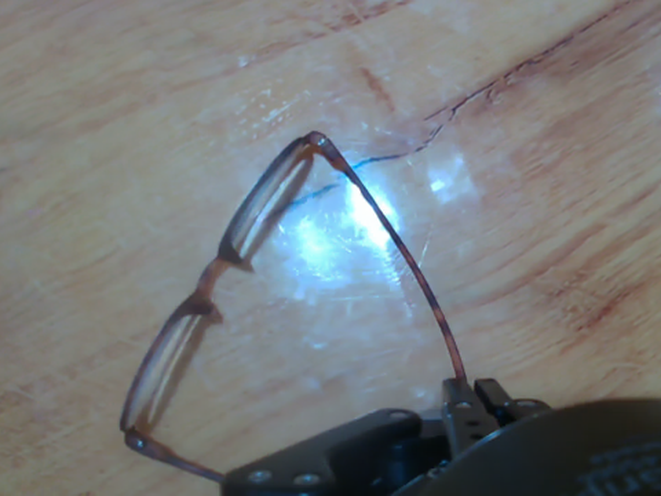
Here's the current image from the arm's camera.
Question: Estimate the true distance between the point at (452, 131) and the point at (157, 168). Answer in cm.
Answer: ~11.4 cm.

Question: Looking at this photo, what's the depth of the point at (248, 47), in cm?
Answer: ~24.7 cm.

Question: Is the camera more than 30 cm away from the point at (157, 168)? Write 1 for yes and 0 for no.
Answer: 0

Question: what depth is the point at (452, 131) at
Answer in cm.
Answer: ~23.5 cm.

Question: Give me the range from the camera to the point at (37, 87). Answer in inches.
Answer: ~10.0 in.

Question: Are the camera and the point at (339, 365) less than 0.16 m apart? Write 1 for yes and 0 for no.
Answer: 0

